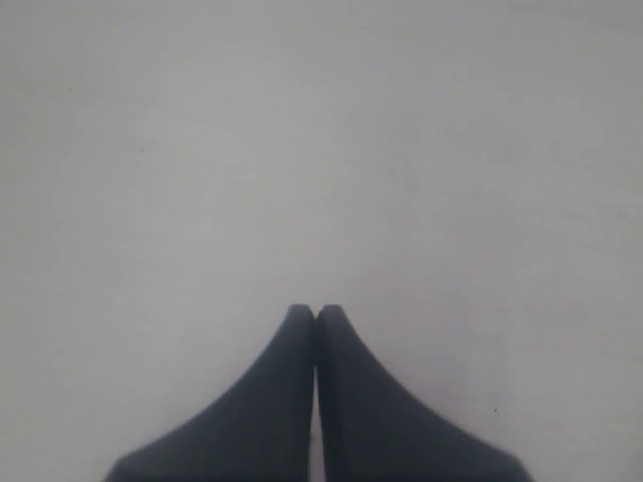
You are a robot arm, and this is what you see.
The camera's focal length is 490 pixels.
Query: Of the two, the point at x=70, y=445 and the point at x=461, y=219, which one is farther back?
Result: point at x=461, y=219
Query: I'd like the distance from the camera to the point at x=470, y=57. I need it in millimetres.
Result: 378
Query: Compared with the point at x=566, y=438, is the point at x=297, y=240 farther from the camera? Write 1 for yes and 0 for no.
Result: 1
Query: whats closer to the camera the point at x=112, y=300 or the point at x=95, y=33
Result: point at x=112, y=300
